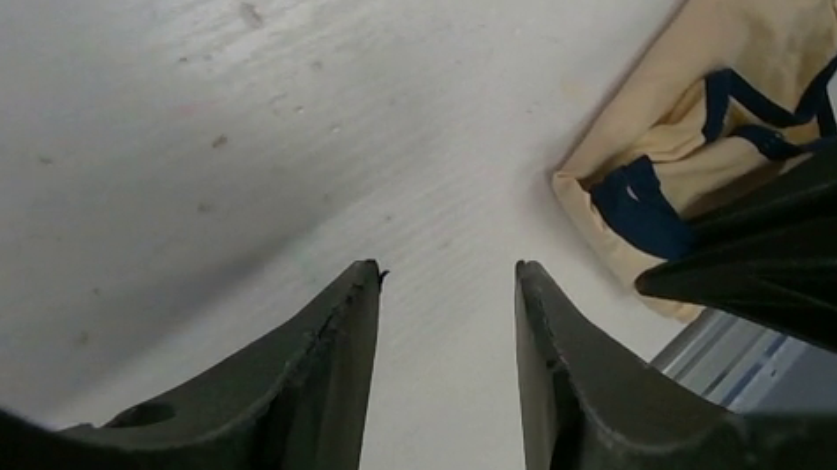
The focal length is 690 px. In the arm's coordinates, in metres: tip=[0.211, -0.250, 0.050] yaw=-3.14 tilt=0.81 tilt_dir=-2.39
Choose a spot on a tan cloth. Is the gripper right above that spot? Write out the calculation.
Tan cloth: pixel (767, 14)
Going straight down, the gripper lands at: (354, 208)
Offset right in the image ≈ 0.167 m
Offset up in the image ≈ 0.041 m
Image right, in the arm's axes = (cos(yaw), sin(yaw)) = (cos(-3.14), sin(-3.14)) = (-1.000, -0.002)
Image up, in the arm's axes = (-sin(yaw), cos(yaw)) = (0.002, -1.000)
Move = offset right × image right + offset up × image up = 0.167 × (-1.000, -0.002) + 0.041 × (0.002, -1.000) = (-0.167, -0.041) m
Target = tip + move = (0.211, -0.250) + (-0.167, -0.041) = (0.044, -0.291) m
Distance to move = √((-0.167)² + (-0.041)²) = 0.172 m
Lined up (within 0.02 m)? 0.172 ≥ 0.02, so no
